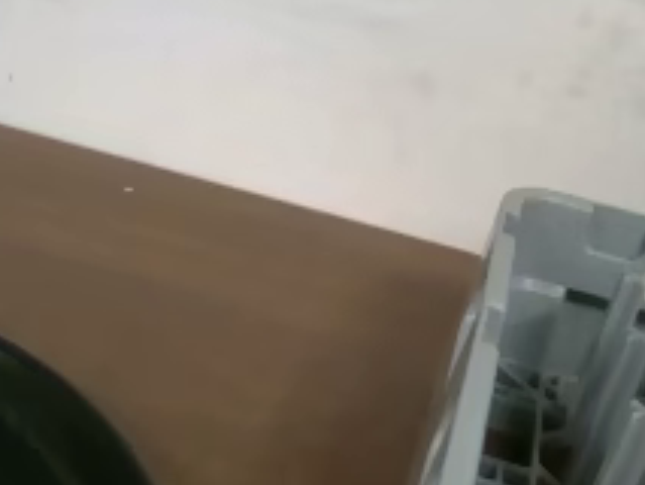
Is the spot at pixel (x=10, y=328) less than 0.2 meters from the camera? (yes/no)
no
Which of the spot at pixel (x=601, y=292) and the spot at pixel (x=313, y=319) is at the greater distance from the camera?
the spot at pixel (x=313, y=319)
From this vantage point, how far off is the spot at pixel (x=283, y=74)? Report lengths in m. A rough figure will do.
about 0.61 meters
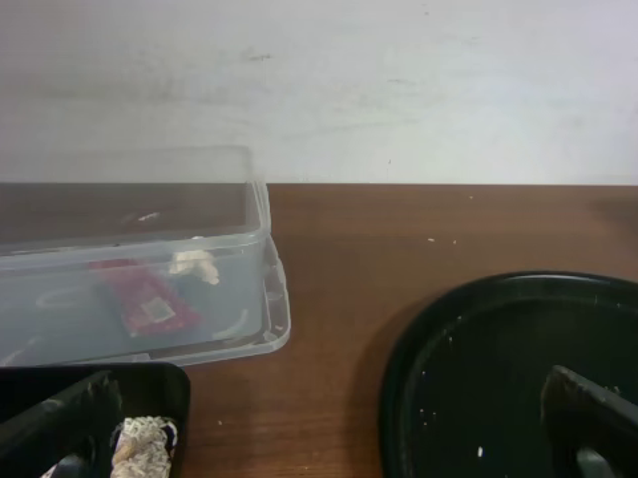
Is the spot at pixel (x=416, y=191) less than 1 meter from the camera? (yes/no)
yes
Which of the spot at pixel (x=600, y=219) and the spot at pixel (x=500, y=351) is at the greater distance from the camera?
the spot at pixel (x=600, y=219)
From this vantage point, how far off is the spot at pixel (x=459, y=328)? Report lengths in m. A rough figure will do.
about 0.36 meters
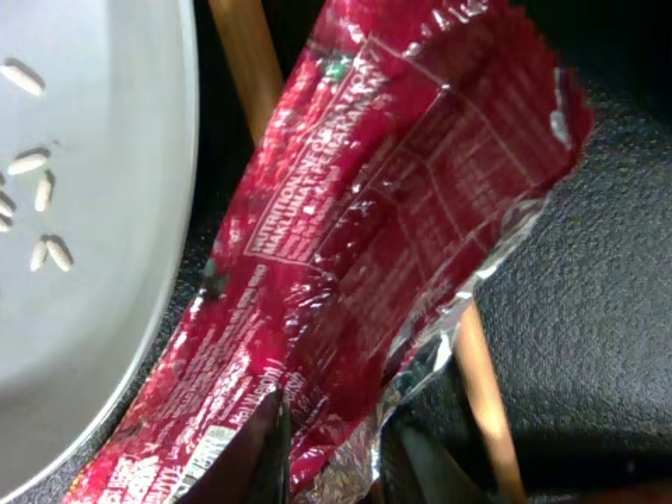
Is the spot at pixel (x=444, y=59) less than 0.031 meters from the camera? (yes/no)
no
Which of the spot at pixel (x=388, y=429) and the spot at pixel (x=531, y=426) is at the greater distance from the camera?
the spot at pixel (x=531, y=426)
From this vantage point, how far off is the spot at pixel (x=543, y=245)? Report lengths in m. A rough figure will do.
about 0.09 meters
